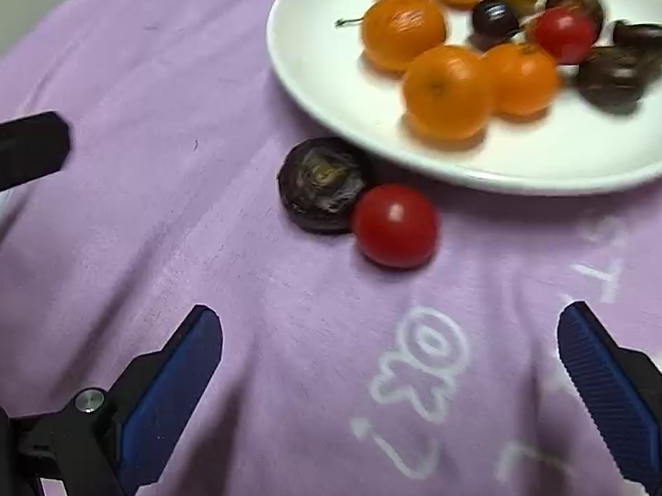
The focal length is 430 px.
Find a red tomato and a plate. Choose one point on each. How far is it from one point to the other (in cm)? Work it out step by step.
Red tomato: pixel (392, 219), depth ≈ 15.0 cm
Plate: pixel (580, 150), depth ≈ 18.8 cm
Gap across the image ≈ 9.2 cm
Depth gap = 18.8 − 15.0 = 3.8 cm
Total distance = √(gap across the image² + depth gap²) = √(9.2² + 3.8²) = 10.0 cm
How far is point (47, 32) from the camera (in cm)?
32.1
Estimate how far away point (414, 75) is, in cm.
17.4
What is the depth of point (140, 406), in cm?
6.7
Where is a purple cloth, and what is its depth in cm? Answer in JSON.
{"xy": [389, 463], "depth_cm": 12.1}
